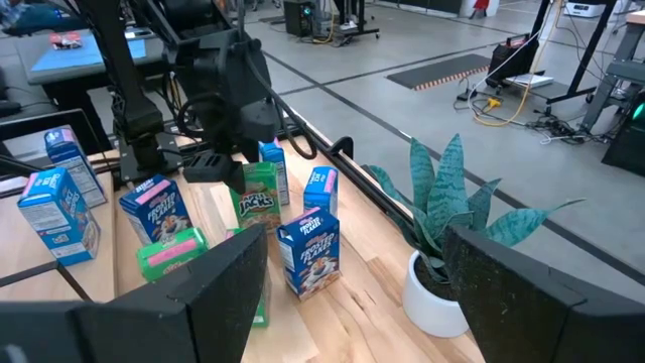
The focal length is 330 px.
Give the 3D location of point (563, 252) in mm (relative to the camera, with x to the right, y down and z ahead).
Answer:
(1200, 350, 1619)

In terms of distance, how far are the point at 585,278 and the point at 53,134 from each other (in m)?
1.981

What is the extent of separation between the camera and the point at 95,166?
74.0cm

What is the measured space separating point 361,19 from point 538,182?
4.154 m

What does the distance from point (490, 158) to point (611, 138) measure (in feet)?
3.201

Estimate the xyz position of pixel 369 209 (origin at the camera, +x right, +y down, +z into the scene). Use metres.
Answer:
(0.083, 0.050, 0.623)

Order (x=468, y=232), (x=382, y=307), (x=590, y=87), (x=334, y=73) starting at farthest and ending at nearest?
(x=334, y=73), (x=590, y=87), (x=382, y=307), (x=468, y=232)

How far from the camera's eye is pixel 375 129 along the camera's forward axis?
2747mm

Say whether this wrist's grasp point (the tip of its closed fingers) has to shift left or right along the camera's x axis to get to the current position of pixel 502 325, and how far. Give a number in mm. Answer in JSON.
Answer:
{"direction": "right", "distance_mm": 31}

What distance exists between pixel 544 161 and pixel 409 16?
4998 millimetres

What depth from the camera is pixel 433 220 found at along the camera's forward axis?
39.4cm

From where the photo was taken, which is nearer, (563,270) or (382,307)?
(382,307)

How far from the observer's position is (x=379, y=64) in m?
4.155

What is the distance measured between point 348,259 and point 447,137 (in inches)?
92.09

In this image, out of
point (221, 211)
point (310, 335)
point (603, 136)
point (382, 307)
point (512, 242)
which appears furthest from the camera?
point (603, 136)

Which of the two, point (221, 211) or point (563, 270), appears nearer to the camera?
point (221, 211)

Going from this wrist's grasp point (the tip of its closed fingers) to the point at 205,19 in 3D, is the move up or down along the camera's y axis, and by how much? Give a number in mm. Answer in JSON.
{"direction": "up", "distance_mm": 206}

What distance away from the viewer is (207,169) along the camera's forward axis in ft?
1.314

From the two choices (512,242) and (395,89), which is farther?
(395,89)

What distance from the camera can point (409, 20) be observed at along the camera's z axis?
5.993 meters

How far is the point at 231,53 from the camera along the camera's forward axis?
334mm

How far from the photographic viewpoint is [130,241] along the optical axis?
22.29 inches

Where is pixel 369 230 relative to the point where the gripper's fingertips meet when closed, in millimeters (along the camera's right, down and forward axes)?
(66, 65, 470)

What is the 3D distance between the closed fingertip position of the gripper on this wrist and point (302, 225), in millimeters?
308

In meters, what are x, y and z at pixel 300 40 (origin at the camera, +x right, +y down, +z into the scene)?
(-0.406, -2.282, 5.190)

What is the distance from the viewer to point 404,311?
44.9 centimetres

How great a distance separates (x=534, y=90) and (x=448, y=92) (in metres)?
0.771
